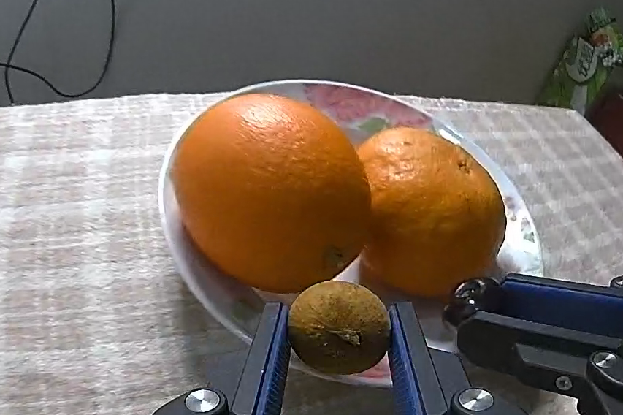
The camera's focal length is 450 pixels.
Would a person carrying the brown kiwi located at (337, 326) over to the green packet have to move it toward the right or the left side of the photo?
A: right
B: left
A: right
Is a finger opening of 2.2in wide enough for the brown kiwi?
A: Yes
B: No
A: Yes
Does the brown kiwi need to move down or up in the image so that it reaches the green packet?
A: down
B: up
B: up
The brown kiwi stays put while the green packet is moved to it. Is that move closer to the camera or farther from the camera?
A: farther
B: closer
B: closer
